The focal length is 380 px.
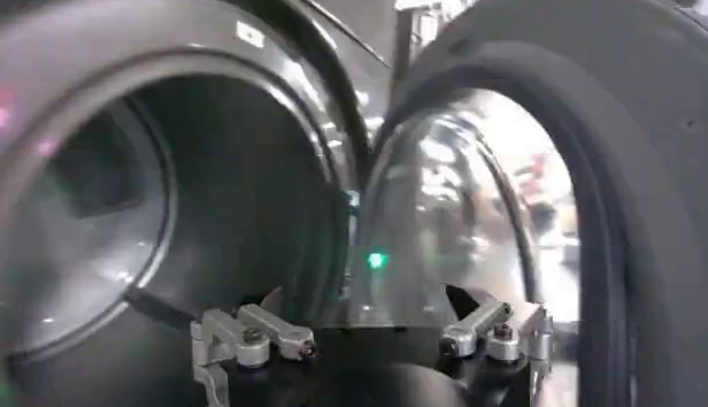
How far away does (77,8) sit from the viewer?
268 mm

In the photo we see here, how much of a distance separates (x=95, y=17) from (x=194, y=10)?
0.304 ft

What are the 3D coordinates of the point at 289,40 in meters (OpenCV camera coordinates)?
(-0.078, -0.194, 0.453)

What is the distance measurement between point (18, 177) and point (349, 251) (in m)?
0.432

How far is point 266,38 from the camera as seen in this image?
429mm

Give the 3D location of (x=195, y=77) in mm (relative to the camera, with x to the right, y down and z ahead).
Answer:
(-160, -127, 382)

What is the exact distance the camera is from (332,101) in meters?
0.536

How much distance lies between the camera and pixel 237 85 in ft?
1.412

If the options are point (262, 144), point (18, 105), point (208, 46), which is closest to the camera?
point (18, 105)

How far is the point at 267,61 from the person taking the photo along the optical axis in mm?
441

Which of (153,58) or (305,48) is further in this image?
(305,48)

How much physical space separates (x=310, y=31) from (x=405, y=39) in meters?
0.334

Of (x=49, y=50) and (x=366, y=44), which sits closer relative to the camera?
(x=49, y=50)

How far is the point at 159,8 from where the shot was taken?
321 mm

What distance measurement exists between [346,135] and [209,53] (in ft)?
0.795

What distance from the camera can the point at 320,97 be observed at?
51.9 centimetres

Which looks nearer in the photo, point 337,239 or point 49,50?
point 49,50

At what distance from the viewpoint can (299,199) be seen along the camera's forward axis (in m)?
0.588

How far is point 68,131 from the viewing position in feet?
0.919

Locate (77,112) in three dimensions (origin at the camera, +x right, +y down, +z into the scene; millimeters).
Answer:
(-209, -69, 283)

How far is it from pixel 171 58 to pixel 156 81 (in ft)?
0.083

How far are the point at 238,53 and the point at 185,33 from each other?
6.6 centimetres

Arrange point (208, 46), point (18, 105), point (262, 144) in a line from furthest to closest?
point (262, 144) → point (208, 46) → point (18, 105)
